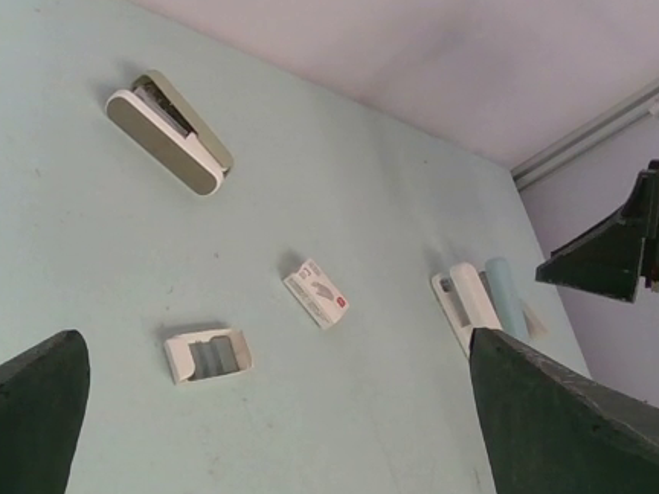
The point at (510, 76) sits 820 millimetres from the camera.
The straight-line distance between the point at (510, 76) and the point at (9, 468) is 804 millimetres.
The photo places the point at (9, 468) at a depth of 102 millimetres.
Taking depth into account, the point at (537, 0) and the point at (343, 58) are 213 millimetres apart.
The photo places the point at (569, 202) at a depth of 985 millimetres.
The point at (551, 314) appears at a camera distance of 872 millimetres.
